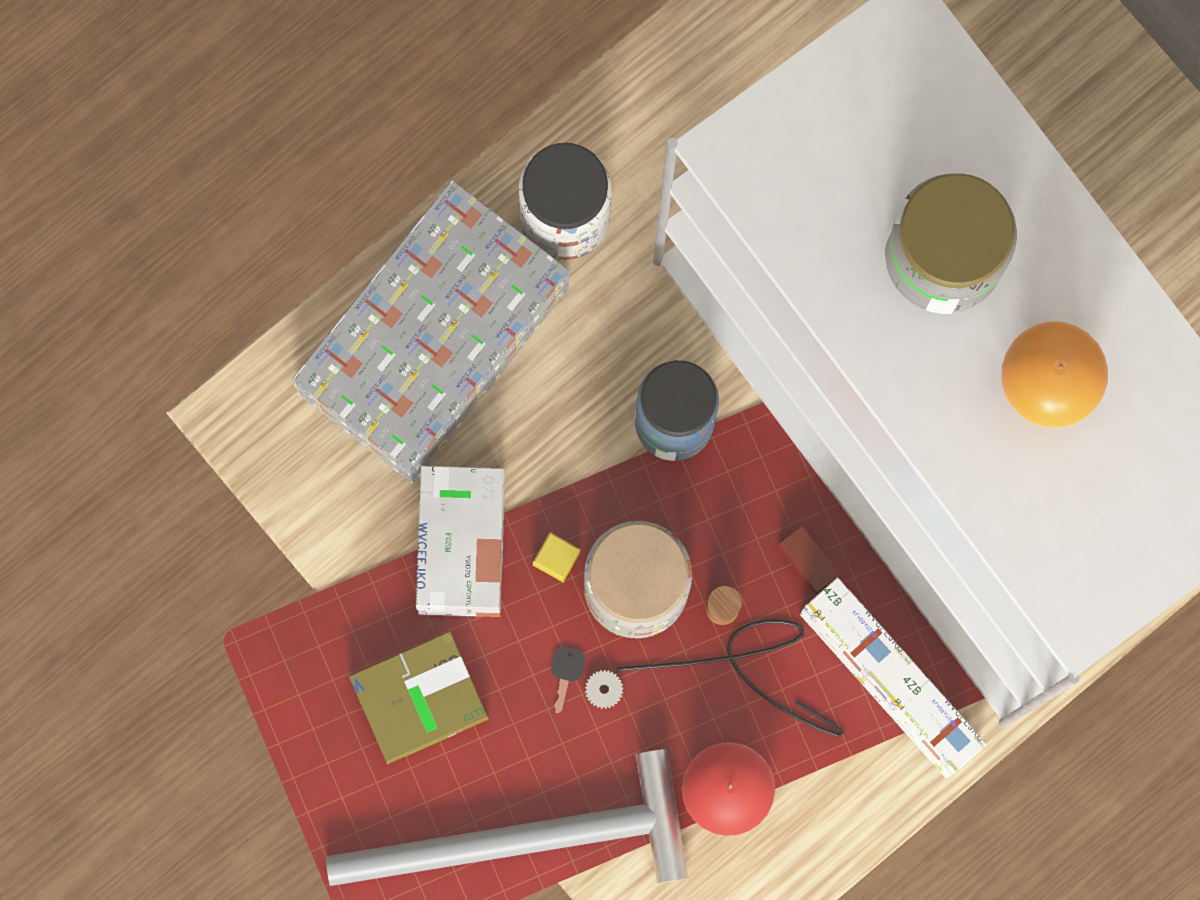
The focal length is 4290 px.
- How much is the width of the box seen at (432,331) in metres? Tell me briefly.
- About 0.13 metres across.
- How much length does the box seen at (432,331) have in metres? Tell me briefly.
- About 0.22 metres.
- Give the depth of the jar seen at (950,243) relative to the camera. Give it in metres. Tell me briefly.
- Roughly 3.06 metres.
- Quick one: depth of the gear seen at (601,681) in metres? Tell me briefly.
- Depth: 3.64 metres.
